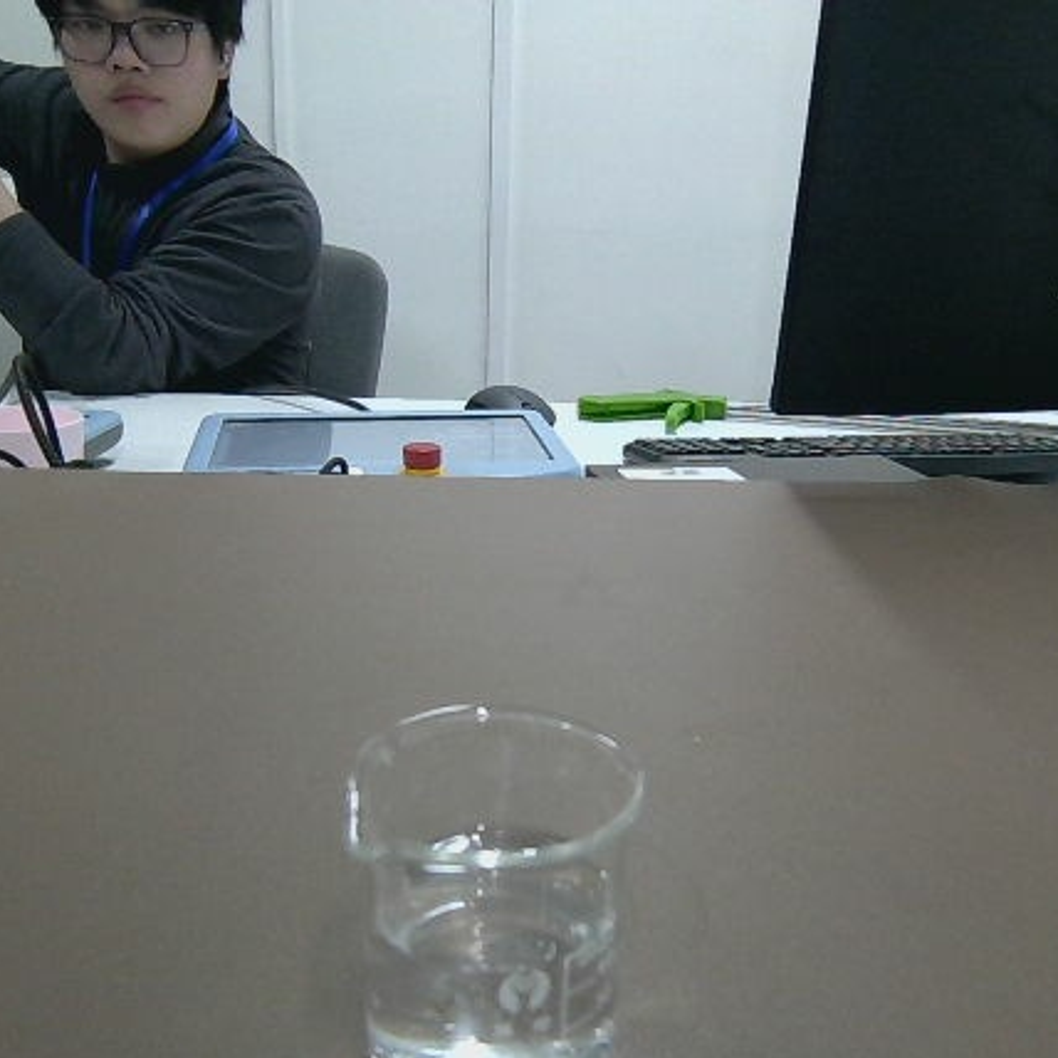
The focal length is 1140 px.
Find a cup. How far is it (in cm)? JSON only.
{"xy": [490, 814], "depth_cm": 21.1}
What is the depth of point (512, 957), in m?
0.183
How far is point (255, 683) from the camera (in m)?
0.355
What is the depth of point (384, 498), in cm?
54.9
